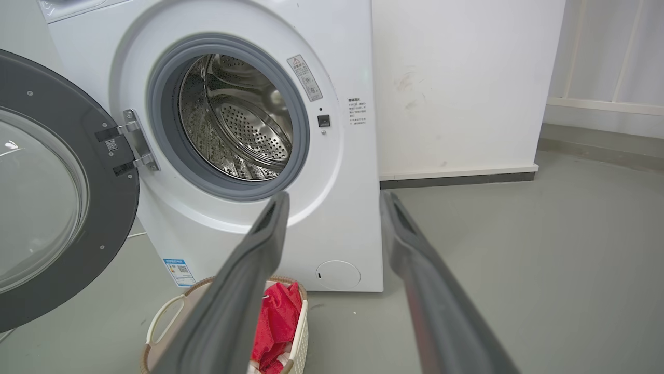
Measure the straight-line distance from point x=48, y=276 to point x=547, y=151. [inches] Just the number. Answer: 74.1
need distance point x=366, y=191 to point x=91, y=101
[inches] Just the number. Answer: 21.6
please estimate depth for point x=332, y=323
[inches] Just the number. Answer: 25.0
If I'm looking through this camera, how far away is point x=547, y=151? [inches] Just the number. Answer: 51.1
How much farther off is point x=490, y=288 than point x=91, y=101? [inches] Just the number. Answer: 7.7
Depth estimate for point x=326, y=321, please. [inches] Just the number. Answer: 25.3
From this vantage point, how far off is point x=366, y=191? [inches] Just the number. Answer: 20.5
